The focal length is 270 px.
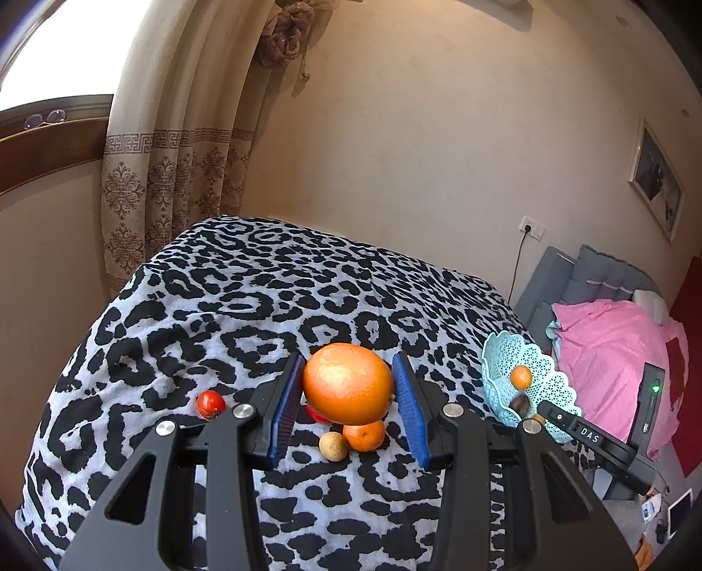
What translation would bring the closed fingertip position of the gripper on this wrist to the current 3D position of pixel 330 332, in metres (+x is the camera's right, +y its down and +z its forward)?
(-0.022, 0.021, 0.220)

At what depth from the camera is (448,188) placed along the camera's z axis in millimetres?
1196

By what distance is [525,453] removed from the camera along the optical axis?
0.054m

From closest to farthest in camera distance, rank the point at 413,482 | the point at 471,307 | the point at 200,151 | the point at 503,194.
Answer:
the point at 413,482 < the point at 471,307 < the point at 200,151 < the point at 503,194

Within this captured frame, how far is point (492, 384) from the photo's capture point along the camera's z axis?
0.914 feet

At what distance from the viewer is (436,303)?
503 millimetres

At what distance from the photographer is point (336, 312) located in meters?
0.383

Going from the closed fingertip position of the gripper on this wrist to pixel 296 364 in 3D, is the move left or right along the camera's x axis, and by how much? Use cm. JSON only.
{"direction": "left", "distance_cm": 2.1}

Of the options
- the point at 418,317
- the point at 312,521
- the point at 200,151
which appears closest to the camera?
the point at 312,521

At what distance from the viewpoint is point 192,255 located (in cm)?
37.1

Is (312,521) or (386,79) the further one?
(386,79)

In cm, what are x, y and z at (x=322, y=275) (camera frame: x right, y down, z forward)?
(-4.3, -2.4, 45.6)

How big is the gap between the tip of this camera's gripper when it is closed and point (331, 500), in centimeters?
14.9

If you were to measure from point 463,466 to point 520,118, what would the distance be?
155.1 cm

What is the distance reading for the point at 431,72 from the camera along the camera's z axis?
921mm

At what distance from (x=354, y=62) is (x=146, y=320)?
131.9 cm

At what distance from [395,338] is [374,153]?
1.047 metres

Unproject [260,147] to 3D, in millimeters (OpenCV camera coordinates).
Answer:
(-434, -707, 1158)

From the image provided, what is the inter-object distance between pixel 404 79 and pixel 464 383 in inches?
50.12

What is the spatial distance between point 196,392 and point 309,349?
0.144 metres

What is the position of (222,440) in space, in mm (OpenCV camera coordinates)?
(-36, 43, 62)

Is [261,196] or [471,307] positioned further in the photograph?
[261,196]

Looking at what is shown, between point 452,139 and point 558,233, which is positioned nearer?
point 452,139

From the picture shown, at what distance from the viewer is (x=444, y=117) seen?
1029 millimetres

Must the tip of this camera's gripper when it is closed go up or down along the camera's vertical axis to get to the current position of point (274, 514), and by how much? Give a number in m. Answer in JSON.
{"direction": "down", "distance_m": 0.140}

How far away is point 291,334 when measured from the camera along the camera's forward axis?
32.5 centimetres

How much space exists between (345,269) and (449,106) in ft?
3.552
